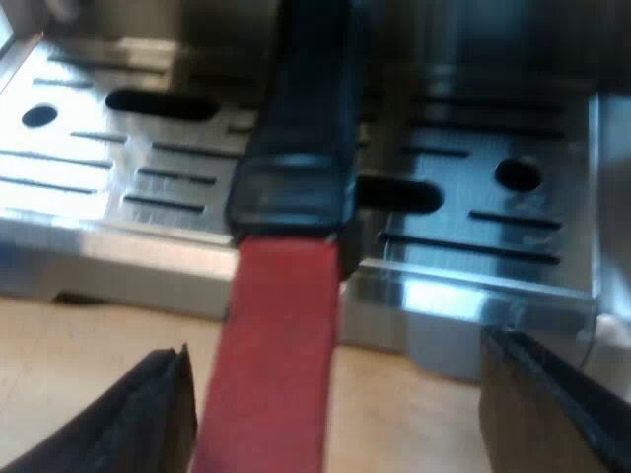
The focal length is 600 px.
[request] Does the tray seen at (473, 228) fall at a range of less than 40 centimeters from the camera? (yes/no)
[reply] Yes
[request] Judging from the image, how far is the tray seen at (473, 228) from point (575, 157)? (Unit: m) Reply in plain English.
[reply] distance from the tray seen at (473, 228) to point (575, 157) is roughly 0.056 meters
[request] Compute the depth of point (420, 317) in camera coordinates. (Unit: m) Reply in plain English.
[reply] From the viewpoint of this photo, point (420, 317) is 0.219 meters away.
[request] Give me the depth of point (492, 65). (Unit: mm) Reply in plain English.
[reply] From where the picture was taken, point (492, 65) is about 276 millimeters away.
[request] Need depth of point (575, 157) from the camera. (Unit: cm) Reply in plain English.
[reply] The camera is separated from point (575, 157) by 24.7 centimeters.
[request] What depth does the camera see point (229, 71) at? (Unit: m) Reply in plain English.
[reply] Relative to the camera, point (229, 71) sits at a depth of 0.296 meters.
